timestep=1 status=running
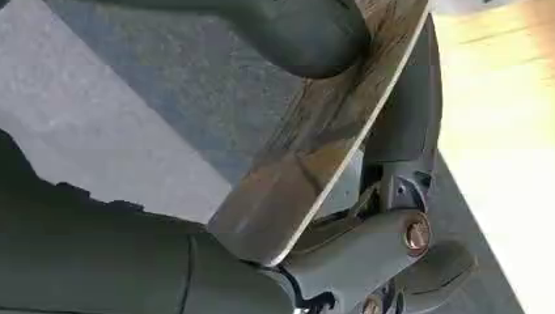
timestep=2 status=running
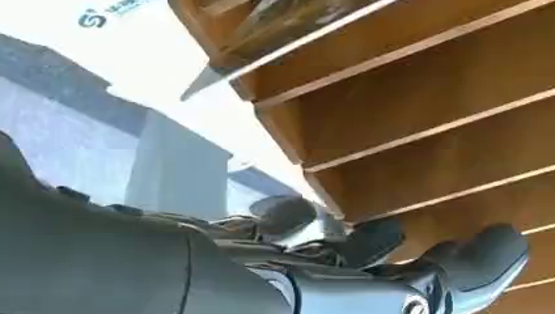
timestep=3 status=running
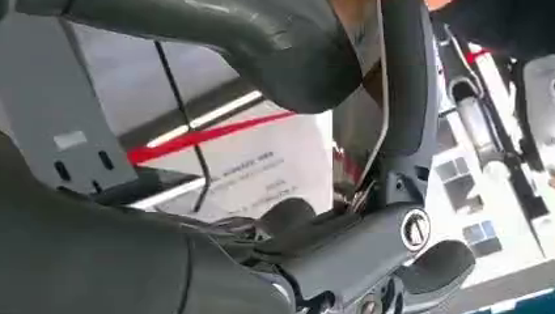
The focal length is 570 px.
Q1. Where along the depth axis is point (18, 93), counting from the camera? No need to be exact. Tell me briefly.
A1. Point (18, 93) lies at roughly 118 cm from the camera.

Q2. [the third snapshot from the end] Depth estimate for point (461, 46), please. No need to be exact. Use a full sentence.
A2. Relative to the camera, point (461, 46) sits at a depth of 21 cm.

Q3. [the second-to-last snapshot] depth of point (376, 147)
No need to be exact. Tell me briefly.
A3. Point (376, 147) sits 15 cm from the camera.

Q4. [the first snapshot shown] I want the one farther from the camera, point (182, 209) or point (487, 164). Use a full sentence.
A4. Checking point (182, 209) against point (487, 164), the farther from the camera turns out to be point (182, 209).

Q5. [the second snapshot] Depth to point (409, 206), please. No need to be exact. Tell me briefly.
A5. The camera is separated from point (409, 206) by 17 cm.

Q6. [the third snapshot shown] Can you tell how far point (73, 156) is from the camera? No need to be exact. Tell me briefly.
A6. By my estimate, point (73, 156) is 120 cm from the camera.

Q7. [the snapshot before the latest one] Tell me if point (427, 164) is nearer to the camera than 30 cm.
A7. yes

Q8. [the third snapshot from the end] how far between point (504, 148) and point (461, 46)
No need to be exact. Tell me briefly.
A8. Point (504, 148) and point (461, 46) are 6 cm apart.

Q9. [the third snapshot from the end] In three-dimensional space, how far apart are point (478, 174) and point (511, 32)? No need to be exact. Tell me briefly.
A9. Point (478, 174) and point (511, 32) sit about 9 cm from each other.

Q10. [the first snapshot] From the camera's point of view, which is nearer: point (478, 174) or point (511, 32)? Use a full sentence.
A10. Checking point (478, 174) against point (511, 32), the one with less depth is point (511, 32).

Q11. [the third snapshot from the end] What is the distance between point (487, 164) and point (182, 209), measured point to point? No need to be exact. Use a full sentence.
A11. The segment joining point (487, 164) and point (182, 209) has a length of 178 cm.

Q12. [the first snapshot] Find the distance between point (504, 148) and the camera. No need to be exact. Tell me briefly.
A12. The camera is separated from point (504, 148) by 25 cm.

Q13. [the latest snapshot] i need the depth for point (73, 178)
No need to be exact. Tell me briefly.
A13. Looking through the camera, point (73, 178) is about 118 cm away.

